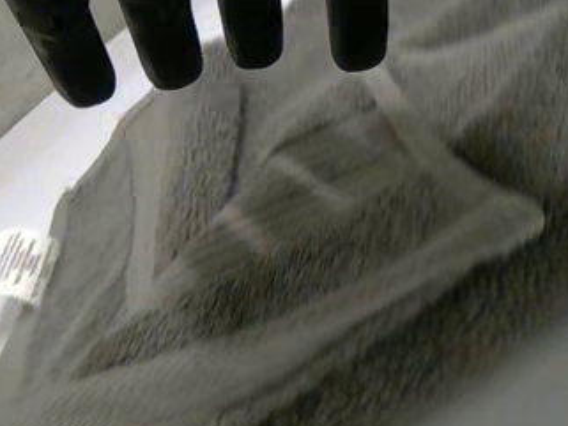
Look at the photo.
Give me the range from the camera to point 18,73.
around 670 millimetres
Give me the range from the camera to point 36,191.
around 463 millimetres
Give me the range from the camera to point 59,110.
around 606 millimetres
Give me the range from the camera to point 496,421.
around 139 millimetres
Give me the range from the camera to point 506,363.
around 147 millimetres
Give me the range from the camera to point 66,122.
around 555 millimetres
